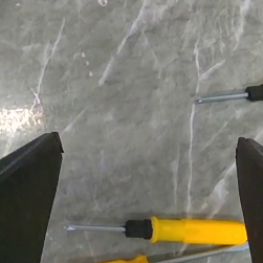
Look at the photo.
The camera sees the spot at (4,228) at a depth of 0.10m.
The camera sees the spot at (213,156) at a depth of 0.34m.
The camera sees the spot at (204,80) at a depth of 0.34m.
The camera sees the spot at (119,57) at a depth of 0.32m.
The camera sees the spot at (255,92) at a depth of 0.33m.
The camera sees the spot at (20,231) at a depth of 0.12m.
